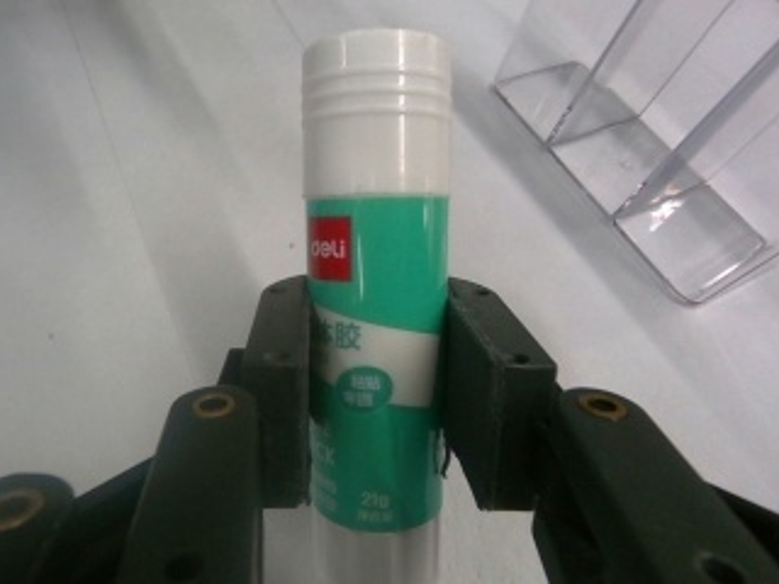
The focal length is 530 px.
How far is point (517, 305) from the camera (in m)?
0.183
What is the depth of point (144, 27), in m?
0.231
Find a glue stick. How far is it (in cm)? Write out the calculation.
Position in the image: (376, 71)
Opposite edges: (315, 306), (444, 306)
Apparent size = 444 − 315 = 129 px
Physical size ≈ 2.2 cm
Distance from the camera = focal length × physical size ÷ apparent size = 530 × 2.2 ÷ 129 = 9.0 cm
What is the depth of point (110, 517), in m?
0.064
